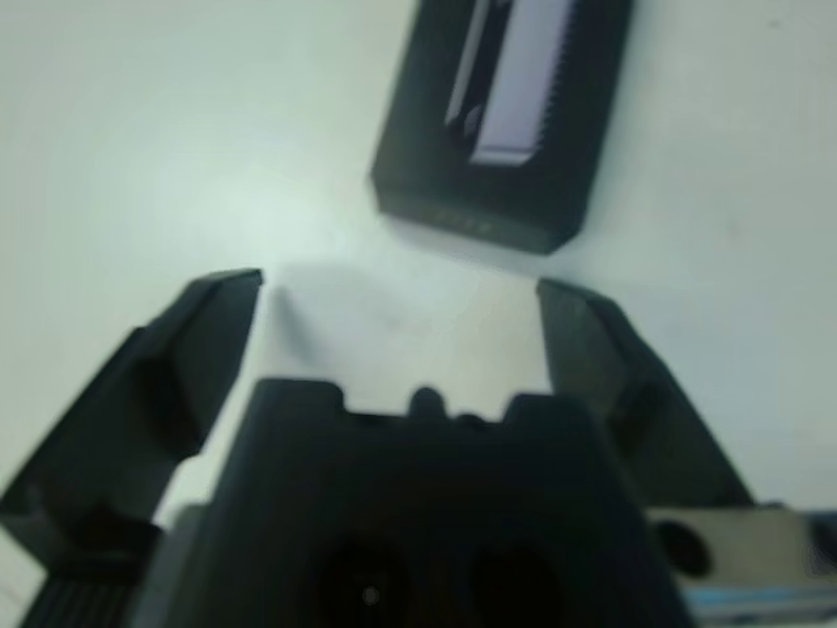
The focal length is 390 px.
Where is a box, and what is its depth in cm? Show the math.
Position in the image: (489, 149)
Opposite edges: (398, 81), (605, 132)
Apparent size = √((605 - 398)² + (132 - 81)²) = 213 px
Real size ≈ 5.8 cm
Depth = focal length × real size / apparent size = 390 × 5.8 / 213 = 10.6 cm
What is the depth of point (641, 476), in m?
0.079
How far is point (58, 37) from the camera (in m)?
0.139
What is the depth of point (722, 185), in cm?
12.1
